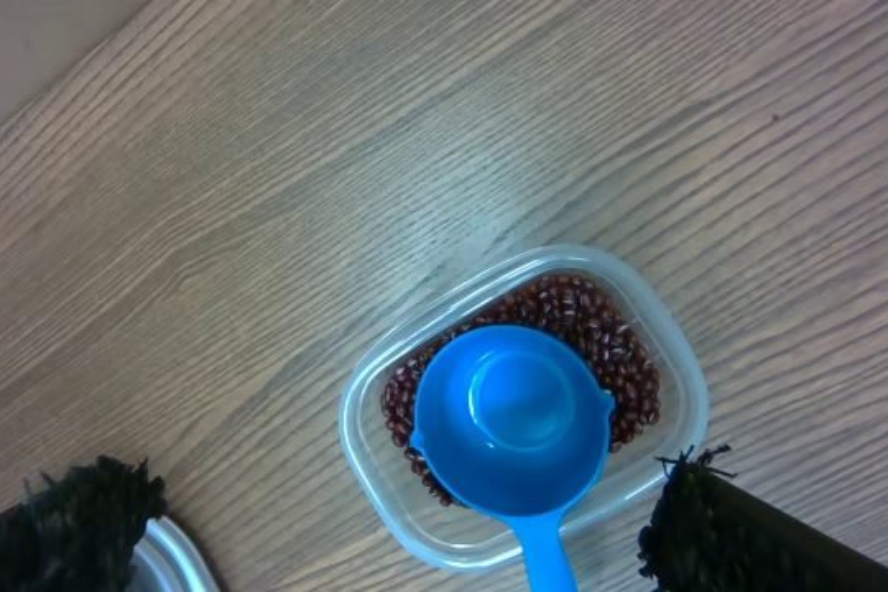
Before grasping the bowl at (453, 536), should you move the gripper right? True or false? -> true
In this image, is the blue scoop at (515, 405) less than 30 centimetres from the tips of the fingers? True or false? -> true
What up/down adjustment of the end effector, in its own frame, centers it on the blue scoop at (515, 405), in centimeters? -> down 9.3
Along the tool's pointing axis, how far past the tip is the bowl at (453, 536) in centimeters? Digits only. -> 11.4
